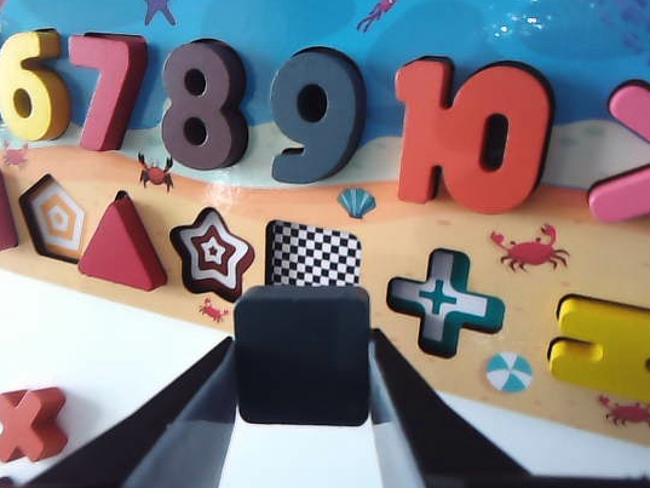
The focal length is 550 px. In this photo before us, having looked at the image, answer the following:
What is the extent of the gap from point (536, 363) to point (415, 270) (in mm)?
46

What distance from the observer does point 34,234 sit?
239 mm

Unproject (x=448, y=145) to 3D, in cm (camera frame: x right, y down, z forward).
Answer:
(3.4, -2.7, 15.1)

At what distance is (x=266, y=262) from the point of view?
19.6 cm

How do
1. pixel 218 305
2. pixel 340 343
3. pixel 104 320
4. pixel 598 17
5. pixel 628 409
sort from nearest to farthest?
pixel 340 343, pixel 598 17, pixel 628 409, pixel 218 305, pixel 104 320

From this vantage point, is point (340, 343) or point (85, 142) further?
point (85, 142)

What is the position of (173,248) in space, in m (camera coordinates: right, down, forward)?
(-0.057, 0.002, 0.209)

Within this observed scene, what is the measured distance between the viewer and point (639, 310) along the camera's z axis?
149 mm

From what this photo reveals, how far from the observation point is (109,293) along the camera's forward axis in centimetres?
22.8

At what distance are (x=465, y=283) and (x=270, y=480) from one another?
106mm

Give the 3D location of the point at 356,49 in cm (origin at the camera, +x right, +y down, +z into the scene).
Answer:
(0.9, -5.7, 16.1)

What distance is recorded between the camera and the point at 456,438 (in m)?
0.072

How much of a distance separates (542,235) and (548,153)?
0.075ft

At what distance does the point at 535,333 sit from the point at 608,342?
0.79 inches

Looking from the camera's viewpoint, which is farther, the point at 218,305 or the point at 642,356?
the point at 218,305

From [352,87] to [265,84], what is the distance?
3.3 centimetres

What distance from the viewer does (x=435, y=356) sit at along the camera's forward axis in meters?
0.178

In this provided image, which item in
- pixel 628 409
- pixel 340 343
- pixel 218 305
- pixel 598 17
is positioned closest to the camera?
pixel 340 343

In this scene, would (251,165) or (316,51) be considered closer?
(316,51)

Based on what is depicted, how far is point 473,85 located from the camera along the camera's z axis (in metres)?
0.144

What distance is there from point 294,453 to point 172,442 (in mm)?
137

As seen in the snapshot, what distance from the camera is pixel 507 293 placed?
0.163 meters

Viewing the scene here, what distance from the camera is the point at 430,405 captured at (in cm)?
8.3
